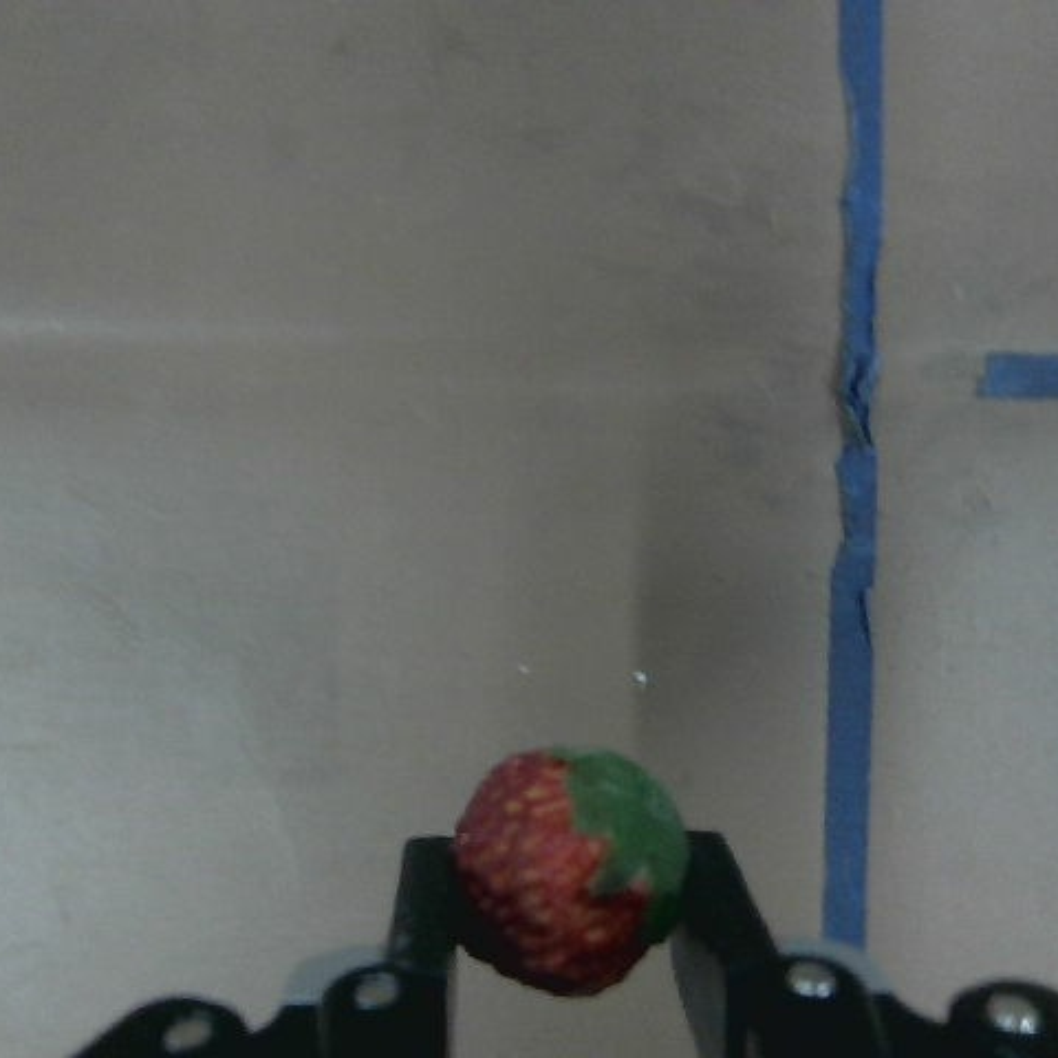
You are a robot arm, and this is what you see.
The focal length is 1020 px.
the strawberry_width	31 millimetres
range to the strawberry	136 millimetres
